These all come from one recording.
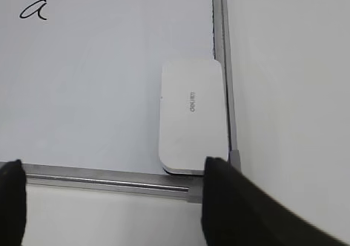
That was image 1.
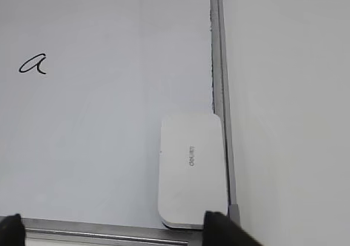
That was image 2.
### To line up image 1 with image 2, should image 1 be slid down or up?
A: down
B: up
A: down

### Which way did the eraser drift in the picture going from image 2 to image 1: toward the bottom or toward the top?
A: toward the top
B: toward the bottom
A: toward the top

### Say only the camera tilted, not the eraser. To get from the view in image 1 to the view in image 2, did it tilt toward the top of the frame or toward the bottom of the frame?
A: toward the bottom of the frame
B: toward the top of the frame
B: toward the top of the frame

